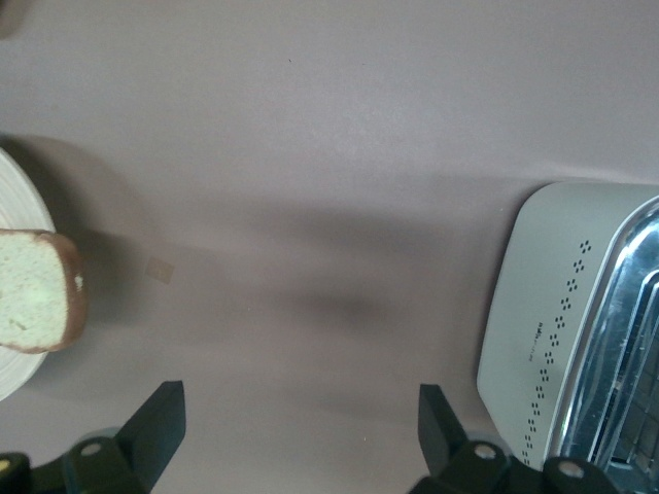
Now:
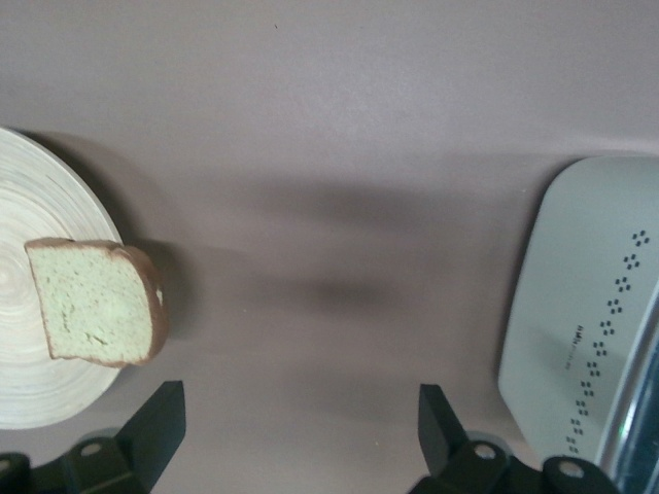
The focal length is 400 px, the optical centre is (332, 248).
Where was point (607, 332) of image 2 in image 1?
[559, 326]
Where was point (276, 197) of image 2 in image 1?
[283, 207]
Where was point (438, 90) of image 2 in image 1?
[427, 119]
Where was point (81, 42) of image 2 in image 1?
[119, 66]
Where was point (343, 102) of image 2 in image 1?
[345, 126]
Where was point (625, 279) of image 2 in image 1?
[574, 281]
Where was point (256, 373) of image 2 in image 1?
[257, 367]
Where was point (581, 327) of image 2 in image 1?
[541, 324]
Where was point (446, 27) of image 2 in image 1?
[435, 67]
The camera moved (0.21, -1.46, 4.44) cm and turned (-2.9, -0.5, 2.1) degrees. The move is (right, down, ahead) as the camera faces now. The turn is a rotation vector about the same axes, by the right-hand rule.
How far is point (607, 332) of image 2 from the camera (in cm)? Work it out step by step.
In image 1: (559, 326)
Lens distortion: small
Without the rotation = (559, 326) rotated by (2.9, 0.5, -2.1) degrees = (564, 297)
Shift in x = 564 - 607 = -43 px
Pixels from centre = 564 - 332 = 232 px
Depth = (focal length × move right - pixels from centre × move ahead) / shift = (400 × 0.21 - 232 × 4.44) / (-43) = (84 - 1030.08) / (-43) = -946.08 / (-43) = 22.0 cm
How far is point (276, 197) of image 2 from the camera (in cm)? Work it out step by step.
In image 1: (283, 207)
Lens distortion: small
Without the rotation = (283, 207) rotated by (2.9, 0.5, -2.1) degrees = (284, 188)
Shift in y = 188 - 197 = -9 px, too small to triangulate
Estimated depth ≈ 36.8 cm
